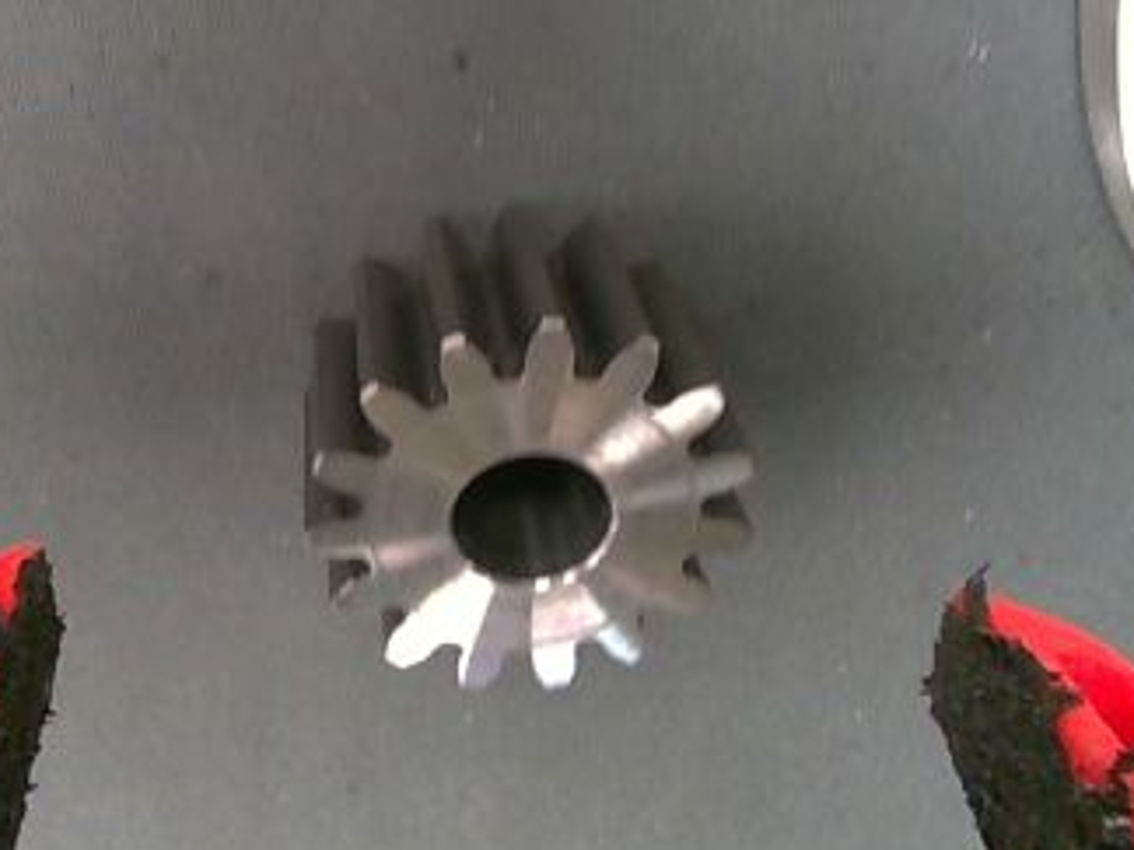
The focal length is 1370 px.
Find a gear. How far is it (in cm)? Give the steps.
Position in the image: (530, 463)
Opposite edges: (530, 215), (530, 659)
Apparent size = 659 − 215 = 444 px
Physical size ≈ 4.6 cm
Distance = focal length × physical size / apparent size = 1370 × 4.6 / 444 = 14.2 cm
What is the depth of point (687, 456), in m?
0.127
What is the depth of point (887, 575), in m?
0.170
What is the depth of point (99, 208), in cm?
14.2
